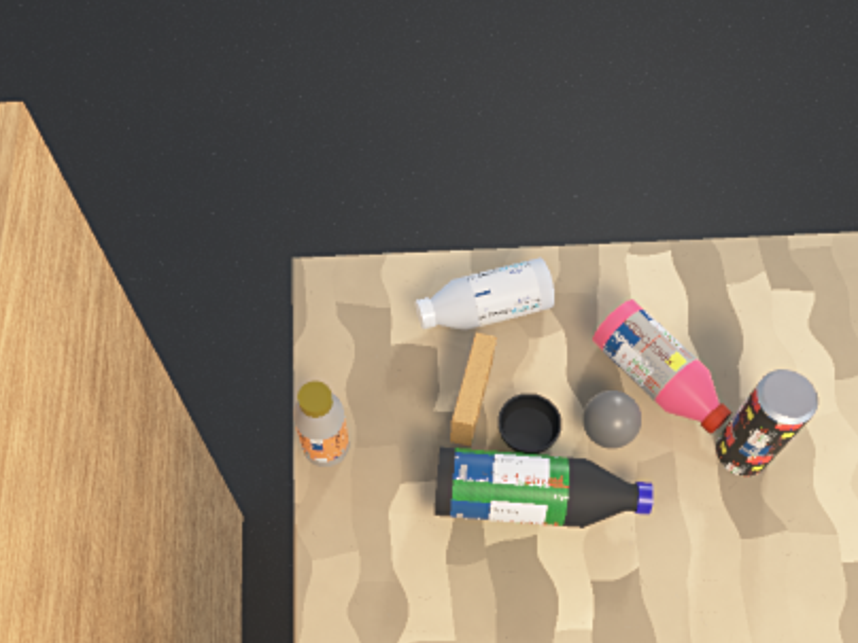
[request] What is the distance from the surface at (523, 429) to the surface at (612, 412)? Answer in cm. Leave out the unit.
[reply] 9.4
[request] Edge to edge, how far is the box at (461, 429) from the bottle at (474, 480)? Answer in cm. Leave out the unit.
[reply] 1.8
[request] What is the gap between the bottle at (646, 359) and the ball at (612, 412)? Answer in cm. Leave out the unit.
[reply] 2.1
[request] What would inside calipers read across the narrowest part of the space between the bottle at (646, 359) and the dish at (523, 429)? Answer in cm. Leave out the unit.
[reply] 7.9
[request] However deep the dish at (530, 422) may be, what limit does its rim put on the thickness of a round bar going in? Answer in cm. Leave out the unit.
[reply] 5.8
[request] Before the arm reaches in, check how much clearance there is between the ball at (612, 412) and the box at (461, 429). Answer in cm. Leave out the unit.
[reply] 9.9
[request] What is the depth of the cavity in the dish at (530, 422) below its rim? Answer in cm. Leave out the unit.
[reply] 1.9
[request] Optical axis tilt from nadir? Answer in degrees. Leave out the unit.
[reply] 30
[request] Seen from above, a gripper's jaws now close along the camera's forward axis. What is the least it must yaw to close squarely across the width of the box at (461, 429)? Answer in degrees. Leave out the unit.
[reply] 75
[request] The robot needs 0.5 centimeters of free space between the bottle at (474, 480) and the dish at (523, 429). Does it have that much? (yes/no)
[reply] yes
